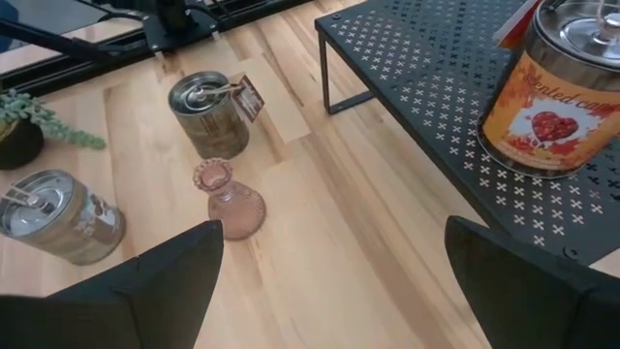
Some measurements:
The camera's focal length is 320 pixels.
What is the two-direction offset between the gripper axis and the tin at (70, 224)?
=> 24.8 cm left, 9.9 cm down
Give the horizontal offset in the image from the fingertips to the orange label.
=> 13.3 cm right
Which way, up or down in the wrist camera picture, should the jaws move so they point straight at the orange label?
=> up
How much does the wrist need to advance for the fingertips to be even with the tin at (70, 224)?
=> approx. 17.8 cm
